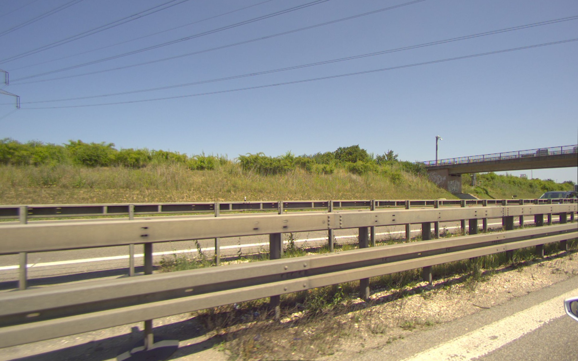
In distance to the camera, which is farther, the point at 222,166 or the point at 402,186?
the point at 402,186

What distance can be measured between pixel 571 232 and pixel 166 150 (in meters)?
33.7

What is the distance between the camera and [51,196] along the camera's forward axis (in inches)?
860

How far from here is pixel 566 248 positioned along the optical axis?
283 inches

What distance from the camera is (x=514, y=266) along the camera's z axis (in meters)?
5.67

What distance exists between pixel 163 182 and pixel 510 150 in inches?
1858

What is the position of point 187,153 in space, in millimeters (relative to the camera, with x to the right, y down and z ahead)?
(-11603, -3087, 33144)

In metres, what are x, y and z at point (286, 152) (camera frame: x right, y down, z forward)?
(-0.66, -3.73, 38.51)

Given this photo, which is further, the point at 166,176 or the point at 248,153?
the point at 248,153

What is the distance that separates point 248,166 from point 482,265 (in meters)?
31.8

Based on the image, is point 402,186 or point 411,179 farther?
point 411,179

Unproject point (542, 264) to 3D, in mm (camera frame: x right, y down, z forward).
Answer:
(5054, 1587, 5958)

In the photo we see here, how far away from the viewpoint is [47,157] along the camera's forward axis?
2500cm

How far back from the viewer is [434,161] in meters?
65.2

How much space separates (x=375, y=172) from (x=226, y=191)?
26.7 meters

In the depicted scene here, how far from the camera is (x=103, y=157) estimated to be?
90.4 feet

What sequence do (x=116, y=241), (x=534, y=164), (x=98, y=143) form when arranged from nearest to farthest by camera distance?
(x=116, y=241) → (x=98, y=143) → (x=534, y=164)

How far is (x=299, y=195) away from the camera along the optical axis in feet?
109

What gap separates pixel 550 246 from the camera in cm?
676

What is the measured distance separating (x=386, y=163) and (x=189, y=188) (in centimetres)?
3333

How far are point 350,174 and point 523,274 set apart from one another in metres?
37.2

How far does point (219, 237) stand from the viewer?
2.78m

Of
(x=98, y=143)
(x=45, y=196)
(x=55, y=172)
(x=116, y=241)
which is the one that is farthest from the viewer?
(x=98, y=143)
